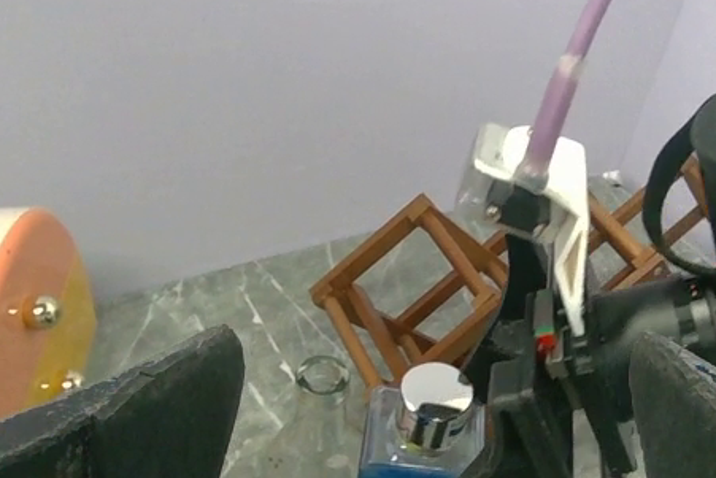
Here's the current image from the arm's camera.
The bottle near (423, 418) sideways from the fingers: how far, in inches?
0.4 in left
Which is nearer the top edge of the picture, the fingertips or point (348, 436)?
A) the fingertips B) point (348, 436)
A
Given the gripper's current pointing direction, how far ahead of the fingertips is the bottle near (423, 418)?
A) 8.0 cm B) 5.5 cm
B
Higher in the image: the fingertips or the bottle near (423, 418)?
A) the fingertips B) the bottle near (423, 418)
A
